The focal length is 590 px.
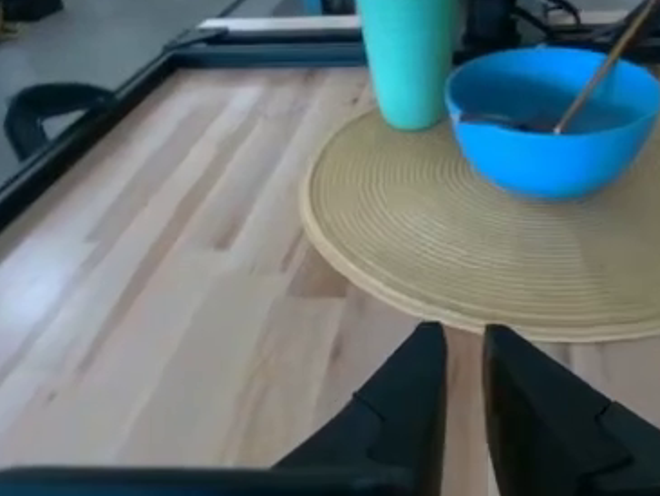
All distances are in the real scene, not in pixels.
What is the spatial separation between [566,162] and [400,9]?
0.608ft

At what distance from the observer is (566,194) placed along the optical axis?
15.26 inches

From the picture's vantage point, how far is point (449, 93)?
16.46 inches

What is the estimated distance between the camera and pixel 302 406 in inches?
11.99

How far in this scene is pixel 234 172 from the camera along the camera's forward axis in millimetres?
512

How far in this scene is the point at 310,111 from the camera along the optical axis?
0.594 m

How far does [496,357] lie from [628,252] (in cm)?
31.3

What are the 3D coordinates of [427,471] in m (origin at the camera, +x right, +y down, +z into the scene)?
(0.010, 0.024, 0.061)

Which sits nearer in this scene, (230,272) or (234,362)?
(234,362)

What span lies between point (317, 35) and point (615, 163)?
0.454m

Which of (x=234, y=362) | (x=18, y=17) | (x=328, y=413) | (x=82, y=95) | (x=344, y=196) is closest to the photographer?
(x=328, y=413)

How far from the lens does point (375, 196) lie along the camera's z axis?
17.48 inches

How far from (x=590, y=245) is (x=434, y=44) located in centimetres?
21.3

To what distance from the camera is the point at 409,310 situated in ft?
1.134

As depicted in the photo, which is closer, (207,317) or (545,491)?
(545,491)

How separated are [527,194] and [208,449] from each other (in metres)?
0.266

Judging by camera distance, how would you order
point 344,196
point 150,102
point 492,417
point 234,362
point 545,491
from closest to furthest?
point 545,491 < point 492,417 < point 234,362 < point 344,196 < point 150,102

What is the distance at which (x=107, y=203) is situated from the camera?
1.631 ft

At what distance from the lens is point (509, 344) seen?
0.302 feet

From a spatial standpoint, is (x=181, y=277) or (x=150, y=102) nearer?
(x=181, y=277)

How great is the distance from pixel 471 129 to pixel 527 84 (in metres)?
0.107

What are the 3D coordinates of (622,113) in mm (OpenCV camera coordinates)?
(220, -102, 414)

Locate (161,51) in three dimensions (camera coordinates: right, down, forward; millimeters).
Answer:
(-196, -234, 736)
